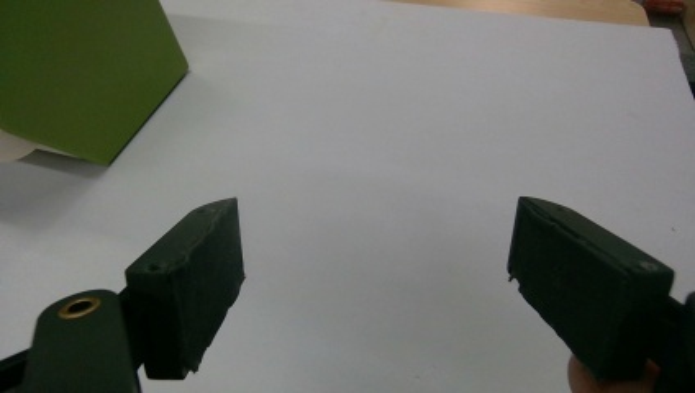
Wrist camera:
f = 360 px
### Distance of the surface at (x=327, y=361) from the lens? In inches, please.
7in

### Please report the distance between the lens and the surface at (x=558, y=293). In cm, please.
8cm

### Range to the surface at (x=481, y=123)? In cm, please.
26cm

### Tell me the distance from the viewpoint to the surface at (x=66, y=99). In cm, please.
22cm

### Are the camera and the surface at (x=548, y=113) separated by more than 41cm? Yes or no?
No

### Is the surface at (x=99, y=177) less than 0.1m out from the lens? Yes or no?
No

